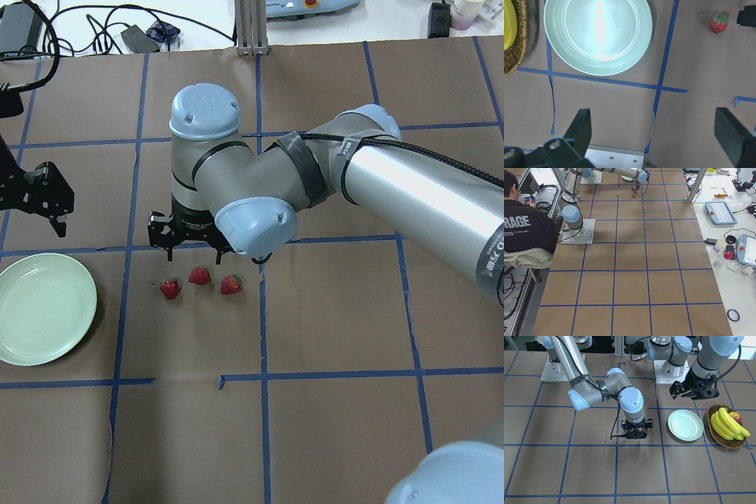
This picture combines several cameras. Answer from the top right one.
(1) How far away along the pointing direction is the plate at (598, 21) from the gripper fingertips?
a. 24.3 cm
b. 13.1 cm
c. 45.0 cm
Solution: a
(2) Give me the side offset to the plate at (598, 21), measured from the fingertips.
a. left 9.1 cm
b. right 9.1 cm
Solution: a
